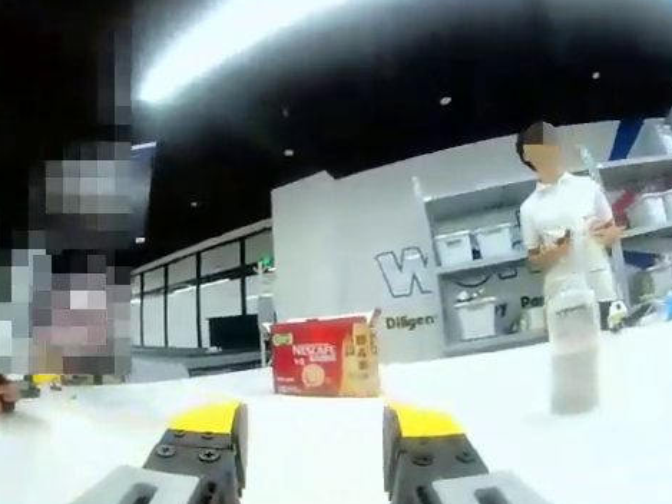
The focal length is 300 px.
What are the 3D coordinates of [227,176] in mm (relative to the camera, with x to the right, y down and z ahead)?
(-1193, -845, 3133)

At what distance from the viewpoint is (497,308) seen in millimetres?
2371

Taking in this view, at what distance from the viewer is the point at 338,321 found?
614 mm

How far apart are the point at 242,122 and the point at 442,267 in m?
2.038

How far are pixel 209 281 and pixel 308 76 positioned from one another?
3570mm

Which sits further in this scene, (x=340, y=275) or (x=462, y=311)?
(x=340, y=275)

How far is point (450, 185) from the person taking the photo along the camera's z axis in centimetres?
279.3

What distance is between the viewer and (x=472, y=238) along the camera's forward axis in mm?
2147

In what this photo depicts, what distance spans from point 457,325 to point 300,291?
5.392 feet

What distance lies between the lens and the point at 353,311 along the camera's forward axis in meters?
2.974

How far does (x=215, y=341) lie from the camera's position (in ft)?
12.624

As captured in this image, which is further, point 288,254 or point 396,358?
point 288,254

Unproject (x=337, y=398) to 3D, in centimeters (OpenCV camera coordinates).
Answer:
(0.6, 30.3, 57.5)

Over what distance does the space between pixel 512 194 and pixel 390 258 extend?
4.331ft

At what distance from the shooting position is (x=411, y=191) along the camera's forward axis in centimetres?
296.6

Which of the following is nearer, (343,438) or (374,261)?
(343,438)

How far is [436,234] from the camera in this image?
2739mm

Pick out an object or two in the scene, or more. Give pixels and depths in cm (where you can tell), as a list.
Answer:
- shelving (479, 275): 249.8 cm
- red Nescafe box (324, 355): 61.2 cm
- clear bottle (576, 352)
